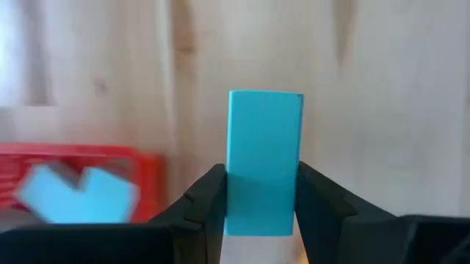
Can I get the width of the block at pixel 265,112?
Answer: About 1.1 inches across.
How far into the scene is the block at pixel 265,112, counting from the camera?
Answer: Depth: 3.4 inches.
